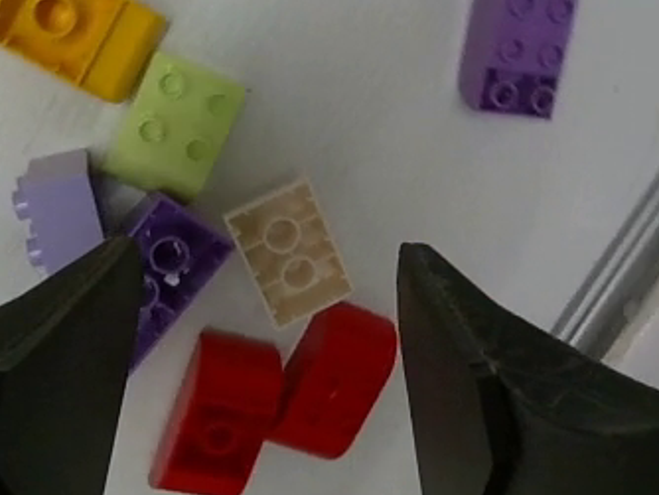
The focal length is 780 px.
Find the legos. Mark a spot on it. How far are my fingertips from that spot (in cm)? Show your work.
Where the fingertips would meet: at (264, 260), depth ~ 14.9 cm
Legos: at (176, 123), depth ~ 24.7 cm
Forward = object depth - fingertip depth = 24.7 - 14.9 = 9.8 cm
Right of the fingertips ~ -3.2 cm
Down from the fingertips ~ -3.3 cm
Straight-line distance = sqrt(forward**2 + right**2 + down**2) = sqrt(9.8**2 + (-3.2)**2 + (-3.3)**2) = 10.8 cm
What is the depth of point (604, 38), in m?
0.300
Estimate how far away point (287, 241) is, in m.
0.266
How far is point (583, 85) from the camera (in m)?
0.303
